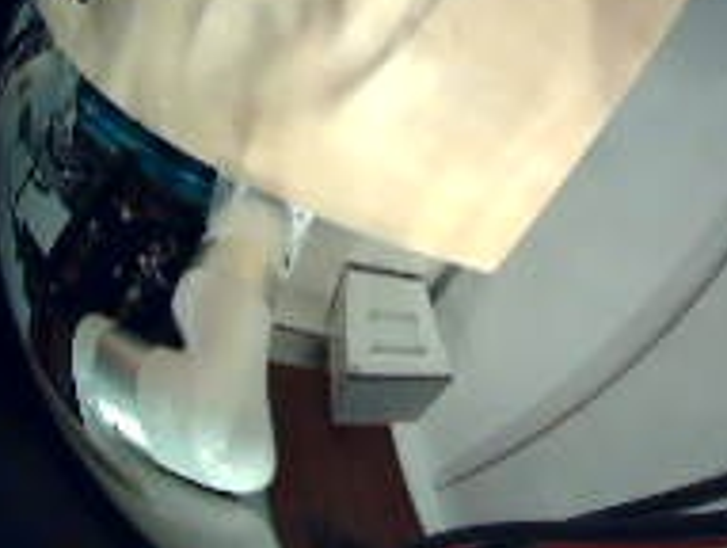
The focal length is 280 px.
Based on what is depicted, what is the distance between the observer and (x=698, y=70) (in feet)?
0.801

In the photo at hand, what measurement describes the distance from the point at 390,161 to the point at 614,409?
82.2cm

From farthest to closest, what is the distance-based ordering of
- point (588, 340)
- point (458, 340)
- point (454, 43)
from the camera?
1. point (458, 340)
2. point (588, 340)
3. point (454, 43)

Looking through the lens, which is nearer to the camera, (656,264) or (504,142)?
(504,142)

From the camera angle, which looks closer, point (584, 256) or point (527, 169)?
point (527, 169)

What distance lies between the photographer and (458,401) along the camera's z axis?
1174 mm

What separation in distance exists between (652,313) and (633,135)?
52.6cm

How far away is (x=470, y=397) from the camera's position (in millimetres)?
1110

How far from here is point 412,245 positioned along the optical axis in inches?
15.67

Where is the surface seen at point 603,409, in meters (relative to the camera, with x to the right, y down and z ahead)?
(0.562, 0.433, 0.601)

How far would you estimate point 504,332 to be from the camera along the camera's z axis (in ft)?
3.167

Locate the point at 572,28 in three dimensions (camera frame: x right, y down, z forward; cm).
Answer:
(20.7, -26.3, 17.1)

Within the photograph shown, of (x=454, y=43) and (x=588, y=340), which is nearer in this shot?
(x=454, y=43)

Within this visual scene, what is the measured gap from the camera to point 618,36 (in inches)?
6.27

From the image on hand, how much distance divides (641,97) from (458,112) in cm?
76.9

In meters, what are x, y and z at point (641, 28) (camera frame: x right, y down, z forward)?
(0.323, -0.293, 0.141)

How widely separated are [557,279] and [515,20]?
791 mm

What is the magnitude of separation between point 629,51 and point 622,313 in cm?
66.2

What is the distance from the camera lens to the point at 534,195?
338mm

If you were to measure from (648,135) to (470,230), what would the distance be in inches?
26.40

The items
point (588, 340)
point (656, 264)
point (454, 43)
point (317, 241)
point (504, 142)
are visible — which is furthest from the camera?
point (317, 241)

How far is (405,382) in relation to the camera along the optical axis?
1088mm

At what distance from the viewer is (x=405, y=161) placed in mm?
310
